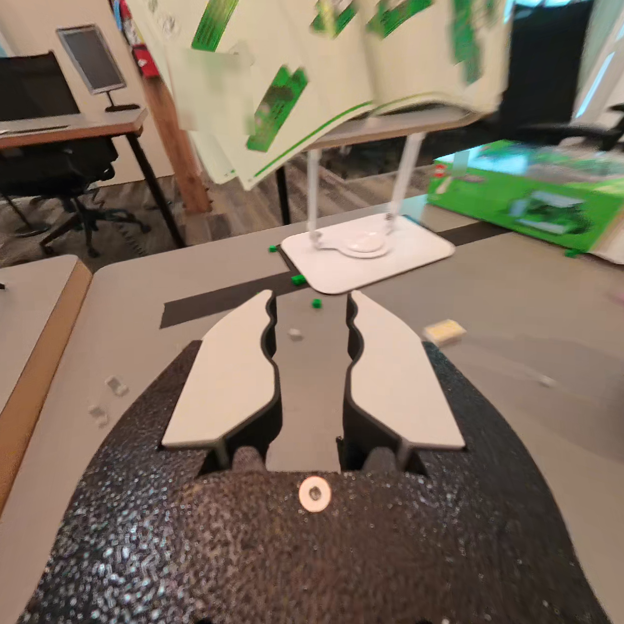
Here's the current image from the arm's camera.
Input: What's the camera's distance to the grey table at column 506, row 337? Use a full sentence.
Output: The distance between the lens and the grey table at column 506, row 337 is 26.5 cm.
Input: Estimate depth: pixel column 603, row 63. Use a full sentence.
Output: Seen from the camera, pixel column 603, row 63 lies at a depth of 270.4 cm.
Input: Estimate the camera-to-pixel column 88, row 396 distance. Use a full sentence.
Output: The z-distance from the camera to pixel column 88, row 396 is 24.2 cm.
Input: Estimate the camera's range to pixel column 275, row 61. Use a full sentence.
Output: Measured from the camera, pixel column 275, row 61 is 20.3 cm away.
